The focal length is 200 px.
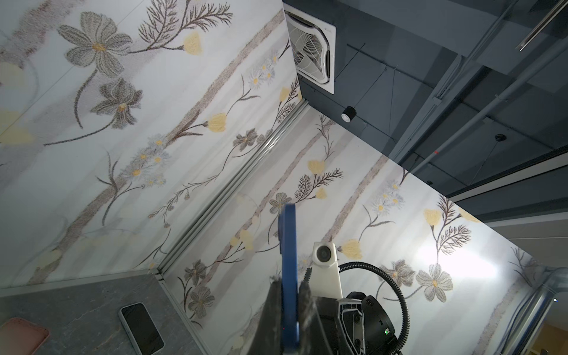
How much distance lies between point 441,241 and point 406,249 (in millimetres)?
125

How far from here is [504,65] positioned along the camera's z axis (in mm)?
1516

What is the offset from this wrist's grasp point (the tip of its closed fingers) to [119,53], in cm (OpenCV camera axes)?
(-33.0, -27.0, 28.9)

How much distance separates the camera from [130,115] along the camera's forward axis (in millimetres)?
457

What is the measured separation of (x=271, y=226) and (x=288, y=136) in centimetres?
39.2

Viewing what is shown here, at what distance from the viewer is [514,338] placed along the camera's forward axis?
579 millimetres

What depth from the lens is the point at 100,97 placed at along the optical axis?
1.308 feet

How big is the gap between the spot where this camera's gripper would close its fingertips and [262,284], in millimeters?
770

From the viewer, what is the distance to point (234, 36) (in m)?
0.542

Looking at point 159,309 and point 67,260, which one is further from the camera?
point 159,309

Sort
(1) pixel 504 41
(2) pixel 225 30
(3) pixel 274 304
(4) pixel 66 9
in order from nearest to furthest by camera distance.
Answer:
(3) pixel 274 304 → (4) pixel 66 9 → (2) pixel 225 30 → (1) pixel 504 41

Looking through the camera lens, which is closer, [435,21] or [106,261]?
[106,261]

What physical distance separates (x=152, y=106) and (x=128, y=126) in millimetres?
69

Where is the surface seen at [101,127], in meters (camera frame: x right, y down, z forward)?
(-0.409, -0.096, 0.427)

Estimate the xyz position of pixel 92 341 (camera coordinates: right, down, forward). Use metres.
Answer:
(-0.466, 0.364, 0.465)

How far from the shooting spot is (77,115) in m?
0.387

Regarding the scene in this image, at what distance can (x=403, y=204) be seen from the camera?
763 millimetres

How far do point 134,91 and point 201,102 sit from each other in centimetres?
16.5

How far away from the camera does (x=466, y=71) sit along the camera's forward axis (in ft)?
6.053

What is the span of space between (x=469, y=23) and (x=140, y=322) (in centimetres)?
247.5

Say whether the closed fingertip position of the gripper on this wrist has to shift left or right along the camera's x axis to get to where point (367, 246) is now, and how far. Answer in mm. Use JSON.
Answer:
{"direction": "right", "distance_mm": 289}

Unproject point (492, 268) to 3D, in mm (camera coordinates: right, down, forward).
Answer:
(674, 291, 661)

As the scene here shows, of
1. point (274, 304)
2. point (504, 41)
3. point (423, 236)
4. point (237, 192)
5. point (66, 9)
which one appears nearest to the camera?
point (274, 304)

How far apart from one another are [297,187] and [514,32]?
1.863 meters

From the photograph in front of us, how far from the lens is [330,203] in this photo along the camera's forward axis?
0.814m

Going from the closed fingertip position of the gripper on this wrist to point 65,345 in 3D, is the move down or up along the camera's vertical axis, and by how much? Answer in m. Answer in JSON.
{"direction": "down", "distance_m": 0.291}

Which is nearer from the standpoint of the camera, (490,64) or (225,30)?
(225,30)
